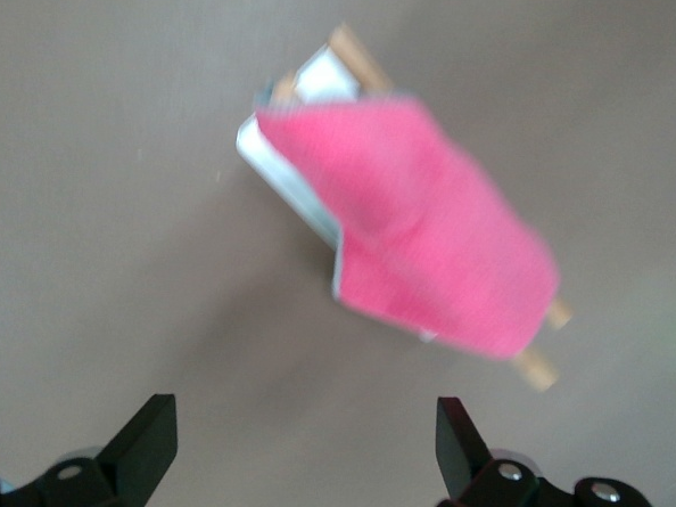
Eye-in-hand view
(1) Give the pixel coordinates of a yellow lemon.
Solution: No yellow lemon in view, so I can't say.
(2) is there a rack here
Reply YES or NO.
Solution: YES
